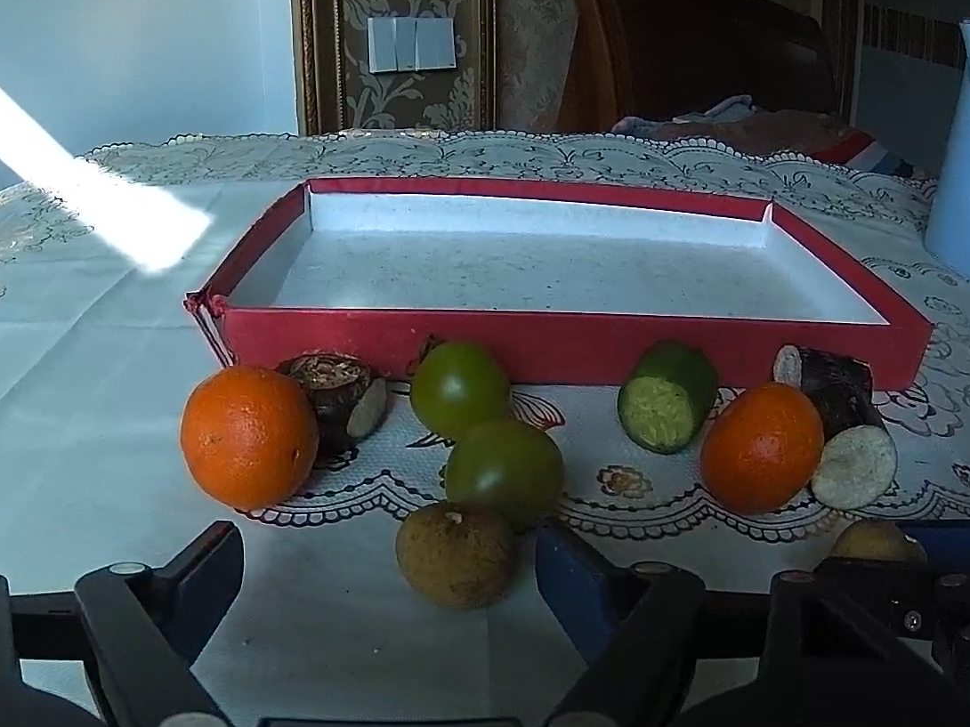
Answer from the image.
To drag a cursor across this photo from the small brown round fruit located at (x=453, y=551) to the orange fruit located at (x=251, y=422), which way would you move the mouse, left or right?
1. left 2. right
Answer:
1
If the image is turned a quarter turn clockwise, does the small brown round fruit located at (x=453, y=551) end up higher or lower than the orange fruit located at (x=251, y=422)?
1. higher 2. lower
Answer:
2
